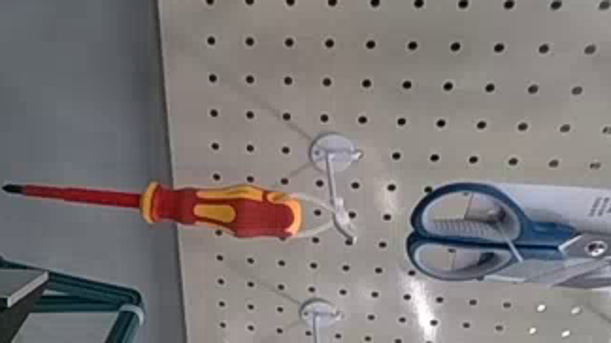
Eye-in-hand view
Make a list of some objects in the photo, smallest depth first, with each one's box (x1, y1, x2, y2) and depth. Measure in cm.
blue handled scissors: [407, 183, 611, 281]; 23.1 cm
orange handled tool: [4, 183, 302, 237]; 24.4 cm
metal pegboard hook: [309, 134, 364, 241]; 32.2 cm
metal pegboard hook: [300, 298, 345, 343]; 38.8 cm

